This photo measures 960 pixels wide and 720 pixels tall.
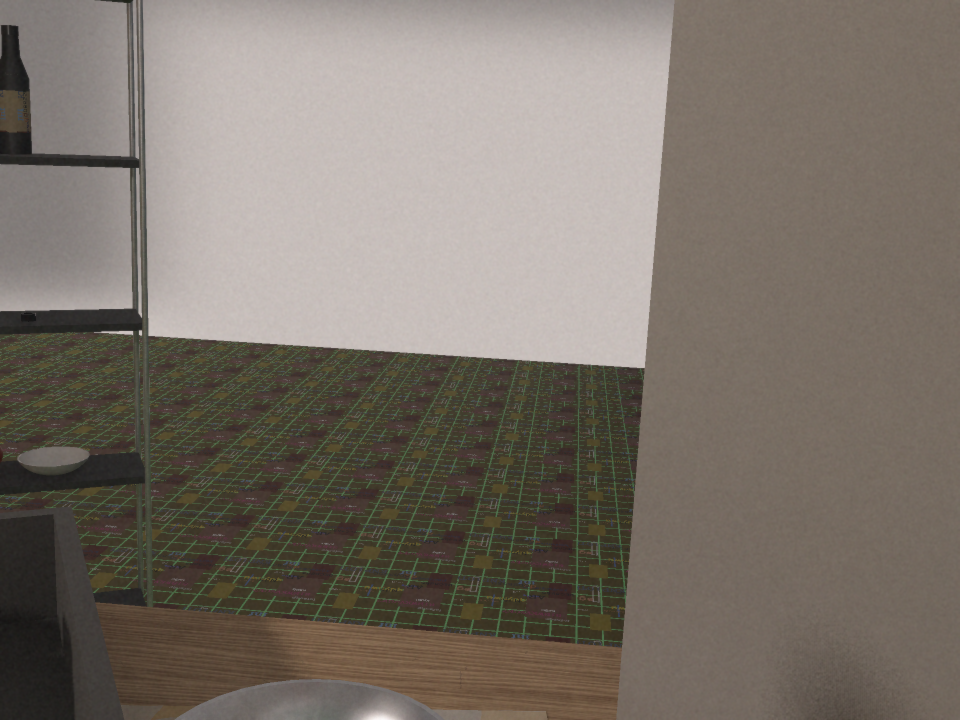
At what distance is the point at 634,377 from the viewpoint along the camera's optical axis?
471.3cm

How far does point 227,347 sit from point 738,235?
4694 millimetres

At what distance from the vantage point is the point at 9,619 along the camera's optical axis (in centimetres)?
70.4

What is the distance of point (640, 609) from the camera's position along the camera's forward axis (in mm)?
469

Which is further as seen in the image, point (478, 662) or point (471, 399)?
point (471, 399)

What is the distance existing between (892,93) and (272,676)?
0.501 m

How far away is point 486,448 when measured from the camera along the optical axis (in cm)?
356.1

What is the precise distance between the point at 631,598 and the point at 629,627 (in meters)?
0.014

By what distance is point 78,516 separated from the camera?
2793mm

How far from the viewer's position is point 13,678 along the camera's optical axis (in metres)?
0.637

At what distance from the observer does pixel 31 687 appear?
2.062 feet

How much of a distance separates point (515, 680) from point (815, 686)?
33.0cm

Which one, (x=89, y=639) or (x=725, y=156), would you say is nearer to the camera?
(x=725, y=156)

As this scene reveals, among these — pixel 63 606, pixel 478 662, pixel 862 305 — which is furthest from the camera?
pixel 478 662

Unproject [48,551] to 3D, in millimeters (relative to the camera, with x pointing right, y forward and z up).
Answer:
(-281, 705, -125)

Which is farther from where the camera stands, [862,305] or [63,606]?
[63,606]

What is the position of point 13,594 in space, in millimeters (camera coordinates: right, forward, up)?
(-302, 702, -152)

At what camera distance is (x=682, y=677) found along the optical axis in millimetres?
441

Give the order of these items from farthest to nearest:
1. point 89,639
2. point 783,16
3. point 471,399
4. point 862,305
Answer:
point 471,399 > point 89,639 > point 783,16 > point 862,305

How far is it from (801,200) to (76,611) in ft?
1.383

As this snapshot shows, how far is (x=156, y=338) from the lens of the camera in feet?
16.548

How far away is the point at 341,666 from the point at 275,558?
1972 millimetres

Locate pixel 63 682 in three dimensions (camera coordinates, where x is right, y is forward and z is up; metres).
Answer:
(-0.244, 0.636, -0.189)
